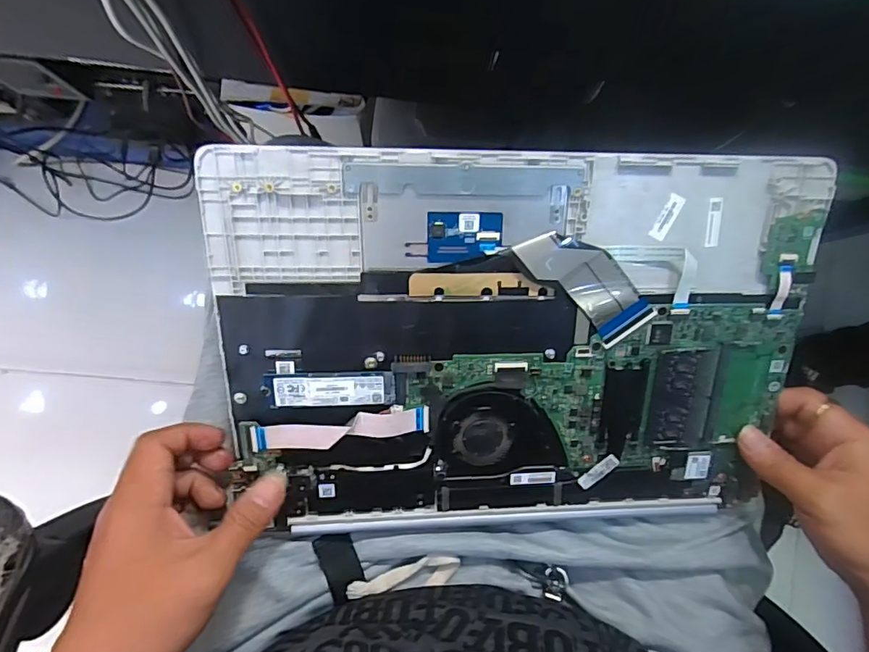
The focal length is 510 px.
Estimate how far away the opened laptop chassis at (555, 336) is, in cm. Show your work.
Opposite edges: (206, 268), (815, 268)
True size ≈ 37.2 cm
Size in the image = 815 - 206 = 609 px
Distance from the camera = focal length × true size / size in the image = 510 × 37.2 / 609 = 31.2 cm
